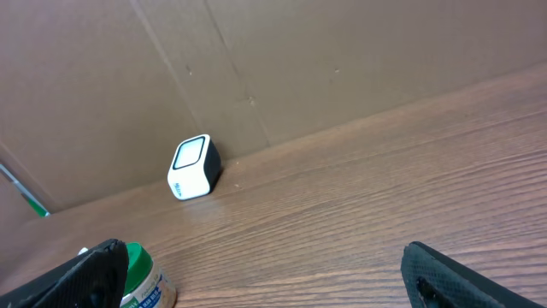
Measured along the approach axis, the fingertips are short of the green-lidded jar by 14.5 centimeters.
Before approaching the green-lidded jar, the arm must first move 13.9 centimeters left and 20.0 centimeters down.
